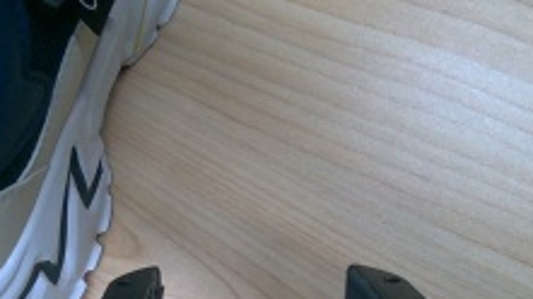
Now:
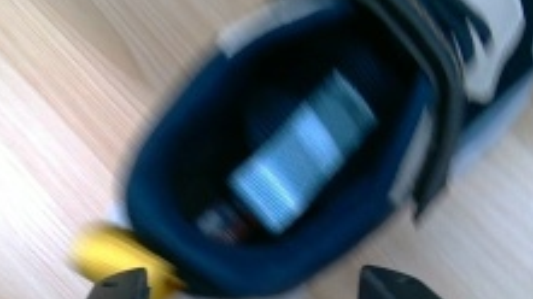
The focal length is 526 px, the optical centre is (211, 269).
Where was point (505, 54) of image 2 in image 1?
out of view
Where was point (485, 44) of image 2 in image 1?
out of view
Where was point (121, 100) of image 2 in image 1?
out of view
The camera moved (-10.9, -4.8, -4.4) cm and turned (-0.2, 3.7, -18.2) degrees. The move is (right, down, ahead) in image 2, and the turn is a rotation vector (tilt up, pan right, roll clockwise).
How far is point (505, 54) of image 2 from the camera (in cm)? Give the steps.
In image 1: out of view, so can't triangulate
Depth ≈ 17.6 cm
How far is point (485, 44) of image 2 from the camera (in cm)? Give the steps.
In image 1: out of view, so can't triangulate
Depth ≈ 17.0 cm
